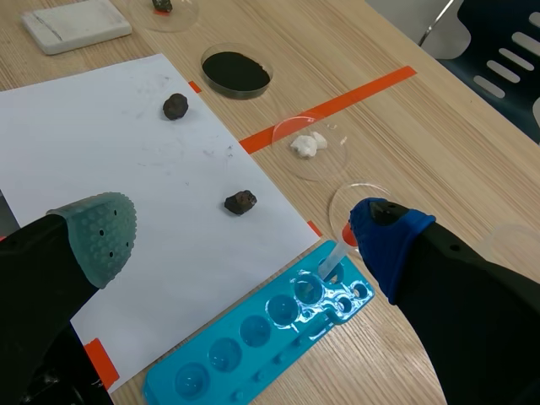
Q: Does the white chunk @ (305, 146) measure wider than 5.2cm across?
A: no
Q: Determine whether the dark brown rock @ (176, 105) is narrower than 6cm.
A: yes
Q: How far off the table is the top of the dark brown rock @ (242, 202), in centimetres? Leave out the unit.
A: 2.1
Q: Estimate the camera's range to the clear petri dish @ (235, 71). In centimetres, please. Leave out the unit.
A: 41.8
